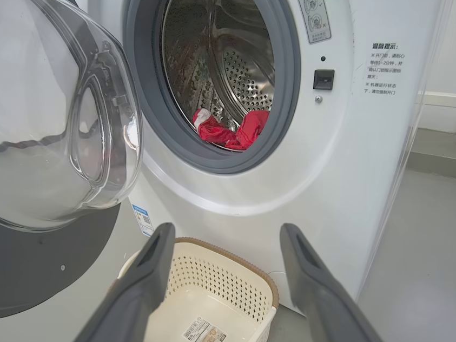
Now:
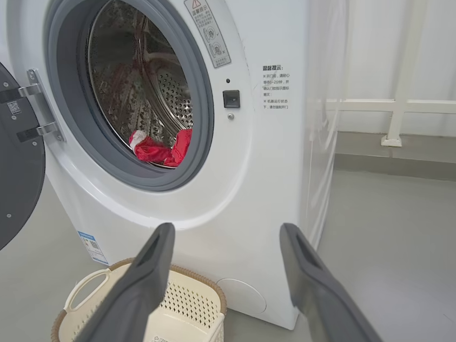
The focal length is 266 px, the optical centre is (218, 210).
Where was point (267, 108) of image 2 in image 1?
[368, 92]
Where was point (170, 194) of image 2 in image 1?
[233, 178]
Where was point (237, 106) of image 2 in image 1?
[329, 88]
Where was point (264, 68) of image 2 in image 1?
[375, 46]
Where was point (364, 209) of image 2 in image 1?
[431, 216]
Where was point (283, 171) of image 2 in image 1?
[372, 165]
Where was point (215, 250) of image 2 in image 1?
[272, 241]
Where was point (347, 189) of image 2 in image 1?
[412, 191]
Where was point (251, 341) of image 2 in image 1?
[295, 338]
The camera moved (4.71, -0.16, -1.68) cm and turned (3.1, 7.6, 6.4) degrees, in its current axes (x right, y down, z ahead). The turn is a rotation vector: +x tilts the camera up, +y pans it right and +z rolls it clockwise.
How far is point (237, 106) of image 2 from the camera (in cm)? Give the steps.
In image 1: (329, 88)
Lens distortion: small
Corrected for the turn = (329, 88) rotated by (-3.1, -7.6, -6.4) degrees = (275, 101)
Shift in x = 275 − 237 = 38 px
Pixels from centre = 275 − 218 = 57 px
Depth = (focal length × move right − pixels from centre × move ahead) ÷ shift = (266 × 4.71 − 57 × (-1.68)) ÷ 38 = (1252.86 − (-95.76)) ÷ 38 = 1348.62 ÷ 38 = 35.5 cm
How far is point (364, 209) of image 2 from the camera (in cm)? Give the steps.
In image 1: (431, 216)
Lens distortion: too large to triangulate
Estimated depth ≈ 89.1 cm
